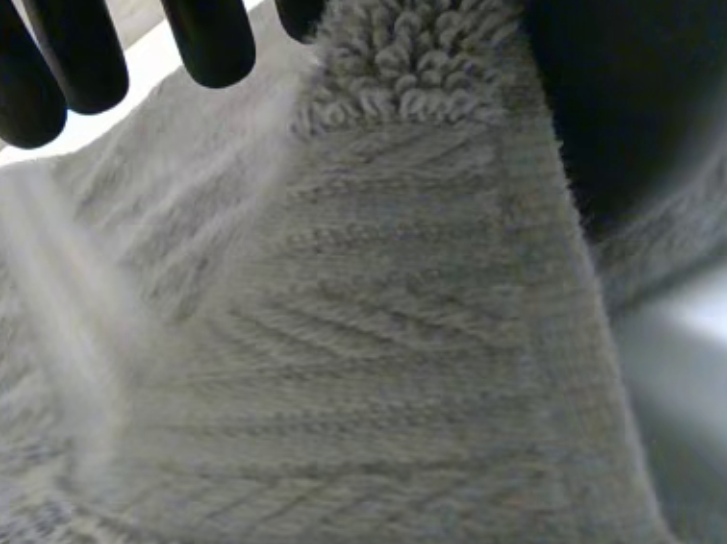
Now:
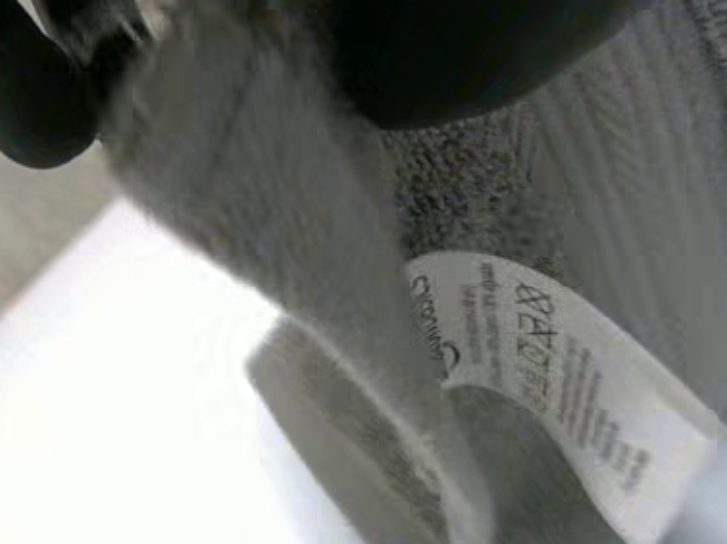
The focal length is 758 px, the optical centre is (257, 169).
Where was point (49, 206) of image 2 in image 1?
out of view
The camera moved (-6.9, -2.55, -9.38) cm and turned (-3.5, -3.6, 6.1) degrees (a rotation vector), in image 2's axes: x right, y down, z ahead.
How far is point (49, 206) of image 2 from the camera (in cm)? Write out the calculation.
In image 1: out of view, so can't triangulate
Depth by eye ≈ 72.2 cm
